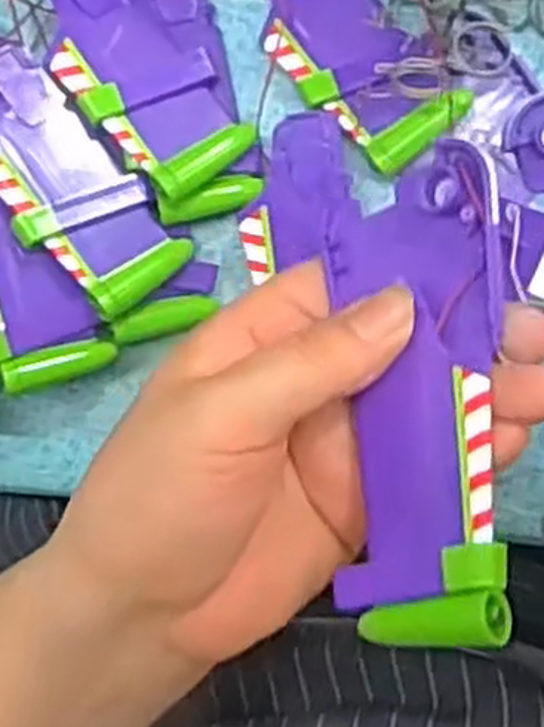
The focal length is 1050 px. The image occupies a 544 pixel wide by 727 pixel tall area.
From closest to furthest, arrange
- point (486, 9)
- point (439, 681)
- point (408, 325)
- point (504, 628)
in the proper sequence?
point (504, 628)
point (408, 325)
point (486, 9)
point (439, 681)

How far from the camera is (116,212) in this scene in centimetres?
33.4

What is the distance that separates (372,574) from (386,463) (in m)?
0.028

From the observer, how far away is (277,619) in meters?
0.278

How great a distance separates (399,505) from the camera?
0.262m

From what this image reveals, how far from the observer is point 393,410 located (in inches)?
10.67

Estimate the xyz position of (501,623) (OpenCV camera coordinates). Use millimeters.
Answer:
(52, 59, 244)

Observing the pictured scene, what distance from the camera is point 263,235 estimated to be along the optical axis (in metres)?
0.342

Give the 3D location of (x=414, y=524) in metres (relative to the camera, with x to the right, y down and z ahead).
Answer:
(0.034, 0.039, 0.257)

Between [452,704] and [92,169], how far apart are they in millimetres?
216

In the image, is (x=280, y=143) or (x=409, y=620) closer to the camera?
(x=409, y=620)

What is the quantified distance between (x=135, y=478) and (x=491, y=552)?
0.085 metres

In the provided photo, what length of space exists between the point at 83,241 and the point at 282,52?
9.0 cm

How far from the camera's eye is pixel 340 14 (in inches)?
13.29

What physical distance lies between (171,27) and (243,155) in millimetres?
49

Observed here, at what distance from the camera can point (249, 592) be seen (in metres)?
0.272

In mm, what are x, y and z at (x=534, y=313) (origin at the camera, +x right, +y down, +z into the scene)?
(64, -12, 259)

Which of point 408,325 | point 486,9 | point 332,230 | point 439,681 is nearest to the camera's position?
point 408,325

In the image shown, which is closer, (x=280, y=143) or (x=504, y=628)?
(x=504, y=628)

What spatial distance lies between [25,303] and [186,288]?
2.07 inches

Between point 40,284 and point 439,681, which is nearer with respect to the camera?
point 40,284

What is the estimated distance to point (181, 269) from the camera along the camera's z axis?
0.343 m

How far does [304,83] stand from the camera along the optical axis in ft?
1.109
